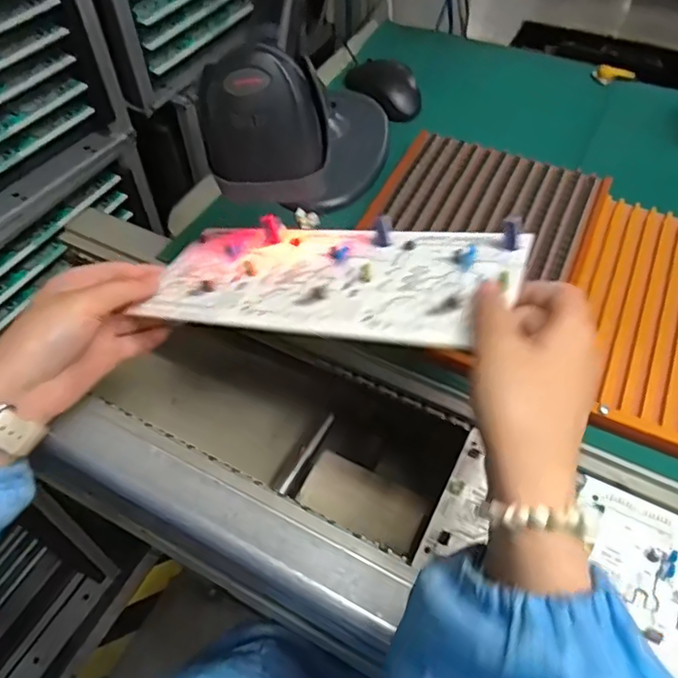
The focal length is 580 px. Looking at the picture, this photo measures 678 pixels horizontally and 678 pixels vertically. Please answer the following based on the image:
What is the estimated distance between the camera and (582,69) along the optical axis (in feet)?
2.28

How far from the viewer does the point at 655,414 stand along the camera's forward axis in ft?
1.32

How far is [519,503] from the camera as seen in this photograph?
0.819ft

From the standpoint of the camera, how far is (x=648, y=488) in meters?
0.39

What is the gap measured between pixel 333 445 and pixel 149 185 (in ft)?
1.66

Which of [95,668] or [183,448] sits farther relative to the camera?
[95,668]

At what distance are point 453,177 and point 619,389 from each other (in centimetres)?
23.9

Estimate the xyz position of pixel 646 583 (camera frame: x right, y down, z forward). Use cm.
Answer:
(18.6, 14.8, 35.4)

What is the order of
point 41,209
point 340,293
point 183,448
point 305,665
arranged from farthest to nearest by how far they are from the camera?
1. point 41,209
2. point 305,665
3. point 183,448
4. point 340,293

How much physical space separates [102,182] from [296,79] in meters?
0.47

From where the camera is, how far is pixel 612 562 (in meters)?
0.36

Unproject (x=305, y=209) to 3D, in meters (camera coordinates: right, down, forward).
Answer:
(-0.031, -0.120, 0.538)

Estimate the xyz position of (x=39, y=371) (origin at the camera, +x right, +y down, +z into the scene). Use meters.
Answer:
(-0.178, 0.019, 0.344)

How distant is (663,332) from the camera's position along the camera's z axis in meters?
0.44

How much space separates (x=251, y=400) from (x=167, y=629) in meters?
0.72

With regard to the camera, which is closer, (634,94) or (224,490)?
(224,490)

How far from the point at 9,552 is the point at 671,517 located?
2.895ft

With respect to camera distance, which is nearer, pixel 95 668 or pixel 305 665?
pixel 305 665

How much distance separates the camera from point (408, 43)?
77.0 cm

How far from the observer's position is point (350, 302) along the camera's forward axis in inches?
14.01

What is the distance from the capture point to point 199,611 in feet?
3.49

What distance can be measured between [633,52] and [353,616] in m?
2.10

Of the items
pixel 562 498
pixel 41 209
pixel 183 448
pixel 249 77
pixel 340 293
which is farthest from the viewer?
pixel 41 209
